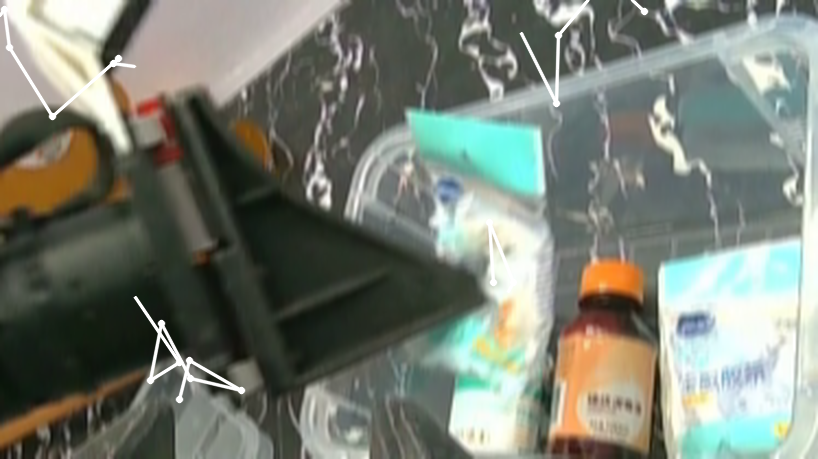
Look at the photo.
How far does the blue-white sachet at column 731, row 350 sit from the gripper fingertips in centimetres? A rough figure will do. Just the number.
27
